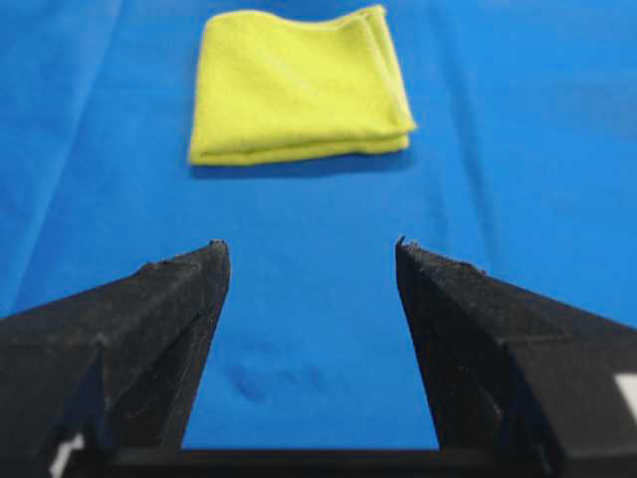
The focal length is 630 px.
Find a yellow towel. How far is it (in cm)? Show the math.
Pixel: (291, 90)
Opposite edges: (196, 89), (402, 82)
Apparent size = √((402 - 196)² + (89 - 82)²) = 206 px
Actual size ≈ 14.7 cm
Distance = focal length · actual size / apparent size = 630 · 14.7 / 206 = 45.0 cm
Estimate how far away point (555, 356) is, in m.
0.090
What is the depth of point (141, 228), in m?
0.397
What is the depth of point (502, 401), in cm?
9.4
